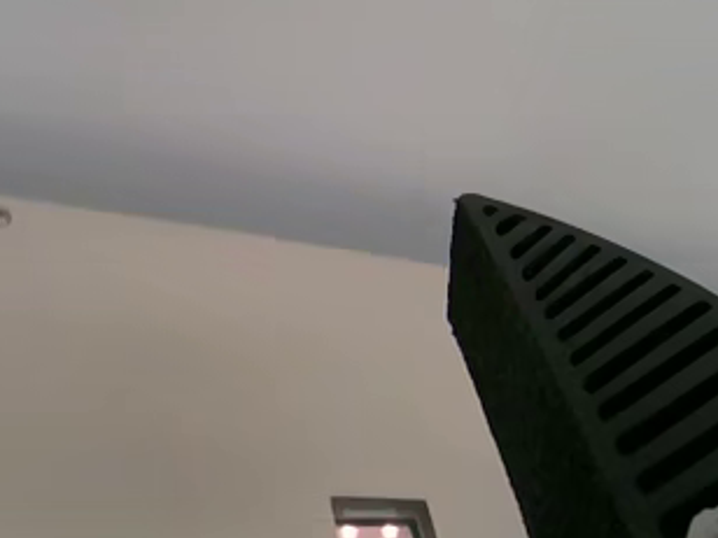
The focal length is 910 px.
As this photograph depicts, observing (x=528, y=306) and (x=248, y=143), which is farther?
(x=248, y=143)

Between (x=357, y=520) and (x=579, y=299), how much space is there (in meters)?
0.428

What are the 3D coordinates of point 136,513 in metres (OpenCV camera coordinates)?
(-0.113, 0.123, 0.457)

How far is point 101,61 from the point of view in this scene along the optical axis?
21.71 inches

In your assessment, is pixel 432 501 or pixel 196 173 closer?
pixel 432 501

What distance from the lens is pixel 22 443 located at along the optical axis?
45.3cm

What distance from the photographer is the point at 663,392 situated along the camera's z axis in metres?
0.091

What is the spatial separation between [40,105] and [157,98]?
0.245 ft

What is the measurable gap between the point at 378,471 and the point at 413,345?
10.7 centimetres

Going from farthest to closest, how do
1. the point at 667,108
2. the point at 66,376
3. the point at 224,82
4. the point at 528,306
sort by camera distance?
the point at 667,108
the point at 224,82
the point at 66,376
the point at 528,306

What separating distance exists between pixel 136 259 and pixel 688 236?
18.45 inches

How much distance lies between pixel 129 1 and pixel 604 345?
1.605 ft

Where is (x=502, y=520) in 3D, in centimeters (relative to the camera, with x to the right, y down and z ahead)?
(8.3, 14.7, 55.4)

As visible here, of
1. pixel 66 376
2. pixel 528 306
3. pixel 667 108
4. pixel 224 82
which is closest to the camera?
pixel 528 306

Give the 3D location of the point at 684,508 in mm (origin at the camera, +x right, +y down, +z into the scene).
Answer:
(28, 20, 82)

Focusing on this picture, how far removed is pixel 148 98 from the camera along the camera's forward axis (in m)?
0.578

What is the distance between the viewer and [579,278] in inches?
4.23

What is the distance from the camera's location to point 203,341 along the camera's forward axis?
0.545 metres

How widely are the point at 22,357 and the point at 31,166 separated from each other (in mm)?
165

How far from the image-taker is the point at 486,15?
1.942 ft

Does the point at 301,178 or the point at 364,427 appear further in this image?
the point at 301,178

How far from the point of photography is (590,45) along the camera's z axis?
2.052ft

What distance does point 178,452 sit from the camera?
49.0cm
